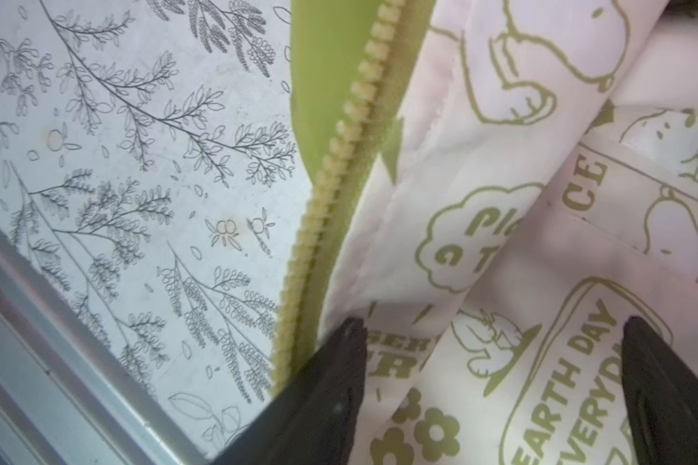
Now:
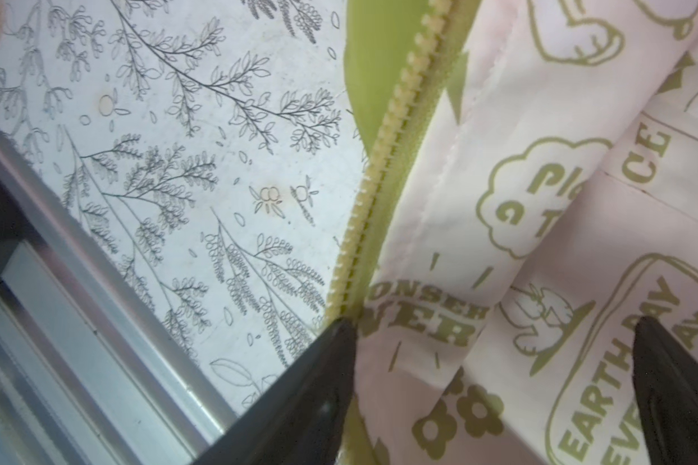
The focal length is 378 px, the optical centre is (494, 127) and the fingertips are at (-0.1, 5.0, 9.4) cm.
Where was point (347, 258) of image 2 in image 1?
[292, 306]
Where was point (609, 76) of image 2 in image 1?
[543, 132]
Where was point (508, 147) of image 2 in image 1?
[446, 198]
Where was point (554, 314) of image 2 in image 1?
[504, 338]
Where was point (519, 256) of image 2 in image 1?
[459, 290]
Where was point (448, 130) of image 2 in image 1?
[383, 192]
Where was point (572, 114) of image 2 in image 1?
[507, 165]
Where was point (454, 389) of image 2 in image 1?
[408, 416]
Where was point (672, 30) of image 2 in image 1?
[597, 85]
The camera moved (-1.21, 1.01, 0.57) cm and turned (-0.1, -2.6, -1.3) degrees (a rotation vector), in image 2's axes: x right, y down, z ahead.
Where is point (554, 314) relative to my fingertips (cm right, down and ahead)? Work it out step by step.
In image 1: (504, 338)
Lens distortion: small
Without the rotation = (504, 338) rotated by (0.1, 2.6, 1.3) degrees = (516, 338)
Shift in x = 516 − 554 = -38 px
Pixels from centre = 516 − 494 = 22 px
Depth = (focal length × move right − pixels from centre × move ahead) / shift = (378 × (-1.21) − 22 × 0.57) / (-38) = (-457.38 − 12.54) / (-38) = -469.92 / (-38) = 12.4 cm
Right of the camera ≈ 2.0 cm
Down from the camera ≈ 5.8 cm
Offset = (right, down, depth) − fingertips = (2.0, 5.8, 12.4) − (-0.1, 5.0, 9.4) = (2.1, 0.8, 3.0) cm
If I closed now, would that point be between the fingertips? no
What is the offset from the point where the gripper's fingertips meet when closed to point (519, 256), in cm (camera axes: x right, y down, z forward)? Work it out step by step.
In image 1: (459, 290)
Lens distortion: small
Without the rotation = (459, 290) rotated by (0.1, 2.6, 1.3) degrees = (473, 288)
Shift in x = 473 − 519 = -46 px
Pixels from centre = 473 − 494 = -21 px
Depth = (focal length × move right − pixels from centre × move ahead) / shift = (378 × (-1.21) − (-21) × 0.57) / (-46) = (-457.38 − (-11.97)) / (-46) = -445.41 / (-46) = 9.7 cm
Right of the camera ≈ 0.6 cm
Down from the camera ≈ 3.1 cm
Offset = (right, down, depth) − fingertips = (0.6, 3.1, 9.7) − (-0.1, 5.0, 9.4) = (0.7, -1.9, 0.3) cm
If I closed now, would that point be between the fingertips? maybe
